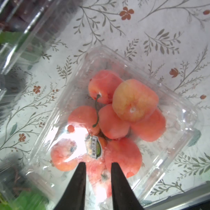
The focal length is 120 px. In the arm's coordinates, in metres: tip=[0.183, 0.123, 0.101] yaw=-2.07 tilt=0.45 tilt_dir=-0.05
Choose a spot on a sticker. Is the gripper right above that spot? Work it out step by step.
Sticker: pixel (93, 148)
Where the gripper would land: (107, 145)
Gap right in the picture ≈ -0.016 m
Gap up in the picture ≈ -0.004 m
Picture right, in the arm's axes = (cos(yaw), sin(yaw)) = (cos(-2.07), sin(-2.07)) = (-0.479, -0.878)
Picture up, in the arm's axes = (-sin(yaw), cos(yaw)) = (0.878, -0.479)
Move = gap right · picture right + gap up · picture up = -0.016 · (-0.479, -0.878) + (-0.004) · (0.878, -0.479) = (0.004, 0.016) m
Goal = tip + move = (0.183, 0.123) + (0.004, 0.016) = (0.187, 0.139) m
Distance to move = √(0.004² + 0.016²) = 0.016 m
Lined up (within 0.02 m)? 0.016 < 0.02, so yes
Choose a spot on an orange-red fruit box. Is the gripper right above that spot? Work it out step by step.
Orange-red fruit box: pixel (186, 116)
Where the gripper would land: (107, 145)
Gap right in the picture ≈ 0.106 m
Gap up in the picture ≈ 0.028 m
Picture right, in the arm's axes = (cos(yaw), sin(yaw)) = (cos(-2.07), sin(-2.07)) = (-0.479, -0.878)
Picture up, in the arm's axes = (-sin(yaw), cos(yaw)) = (0.878, -0.479)
Move = gap right · picture right + gap up · picture up = 0.106 · (-0.479, -0.878) + 0.028 · (0.878, -0.479) = (-0.026, -0.106) m
Goal = tip + move = (0.183, 0.123) + (-0.026, -0.106) = (0.157, 0.017) m
Distance to move = √((-0.026)² + (-0.106)²) = 0.109 m
Lined up (within 0.02 m)? 0.109 ≥ 0.02, so no
